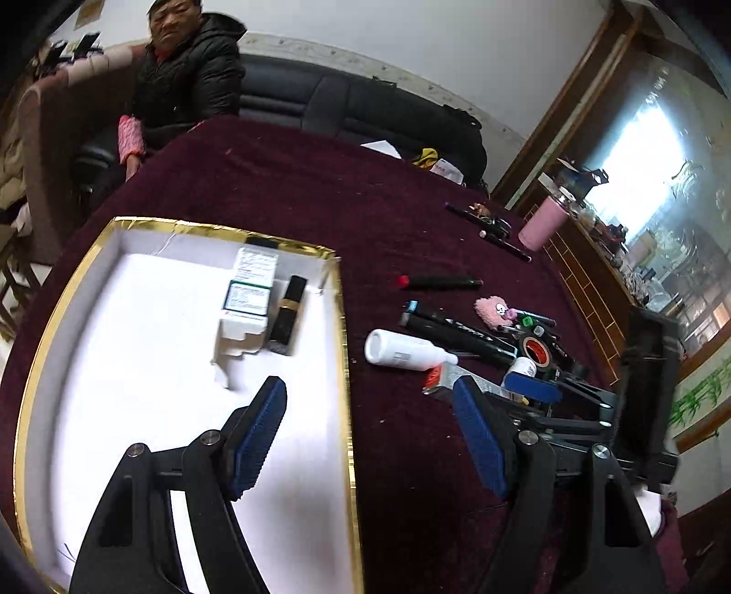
* **the black jacket z distance from camera:** 51.1 centimeters
* **the white bottle at 389,349 observed depth:** 22.8 centimeters
* **the white bottle at 389,349_width:** 2.8 centimeters
